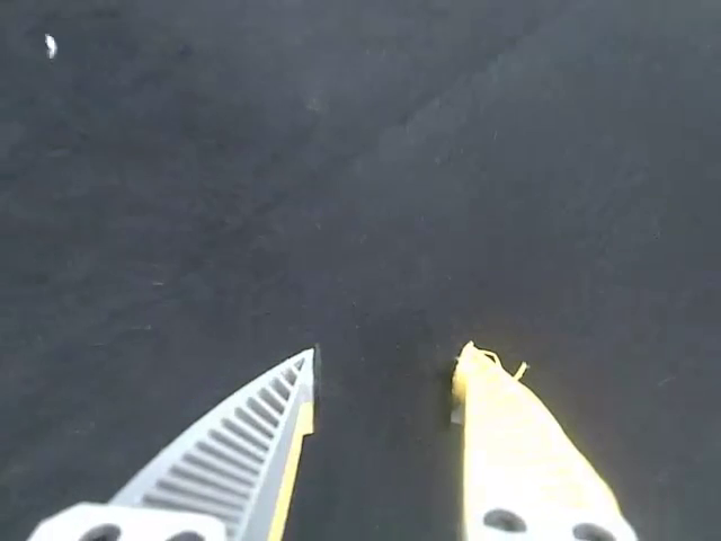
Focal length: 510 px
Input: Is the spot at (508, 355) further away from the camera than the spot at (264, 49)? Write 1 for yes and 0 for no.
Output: 1
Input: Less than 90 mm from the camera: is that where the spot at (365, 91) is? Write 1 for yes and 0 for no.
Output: 0
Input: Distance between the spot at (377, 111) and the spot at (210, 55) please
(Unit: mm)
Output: 65
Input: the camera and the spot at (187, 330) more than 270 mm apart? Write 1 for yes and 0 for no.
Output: 0
